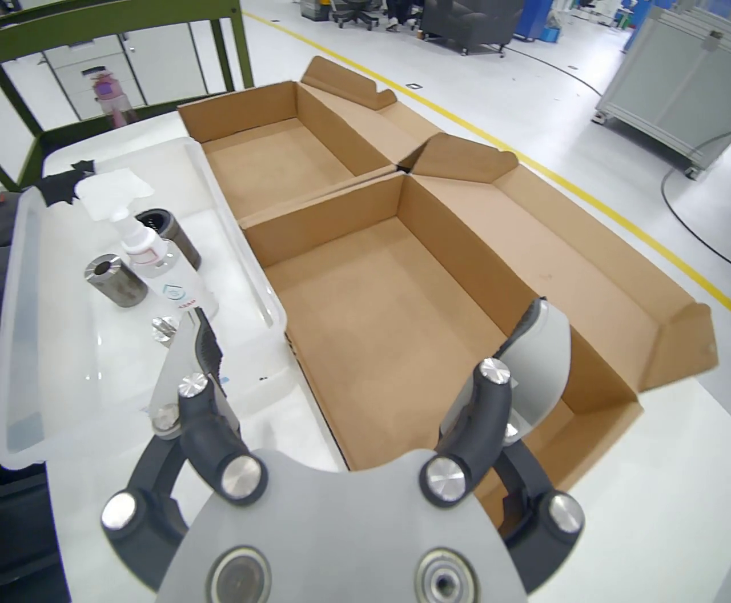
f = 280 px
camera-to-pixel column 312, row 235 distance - 34.2 cm
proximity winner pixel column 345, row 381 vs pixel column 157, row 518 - Pixel column 157, row 518
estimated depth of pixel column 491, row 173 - 43.9 cm
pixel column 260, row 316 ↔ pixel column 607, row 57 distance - 664.8 cm
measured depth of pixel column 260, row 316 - 30.9 cm
